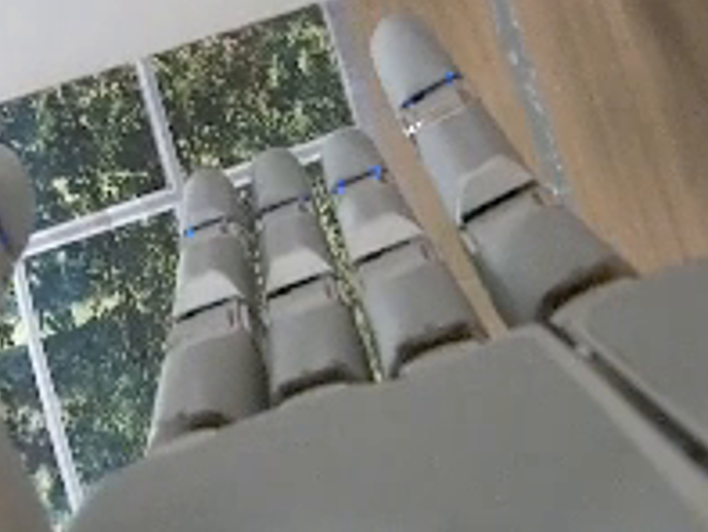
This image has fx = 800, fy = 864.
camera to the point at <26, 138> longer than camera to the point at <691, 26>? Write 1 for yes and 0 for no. 1
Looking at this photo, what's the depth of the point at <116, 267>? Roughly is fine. 54 cm.
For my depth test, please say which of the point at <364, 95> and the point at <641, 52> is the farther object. The point at <364, 95>.
